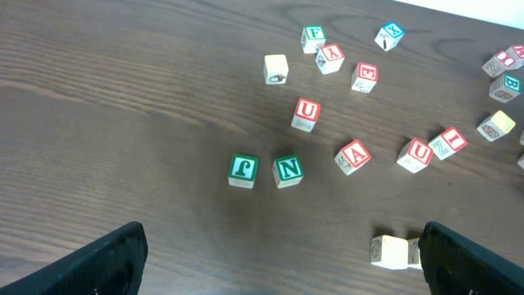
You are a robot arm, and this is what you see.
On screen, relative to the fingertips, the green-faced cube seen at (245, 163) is higher.
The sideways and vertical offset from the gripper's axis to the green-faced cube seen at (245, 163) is 41 millimetres left and 100 millimetres down.
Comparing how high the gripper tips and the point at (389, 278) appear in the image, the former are higher.
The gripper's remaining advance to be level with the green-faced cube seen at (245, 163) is 216 millimetres.
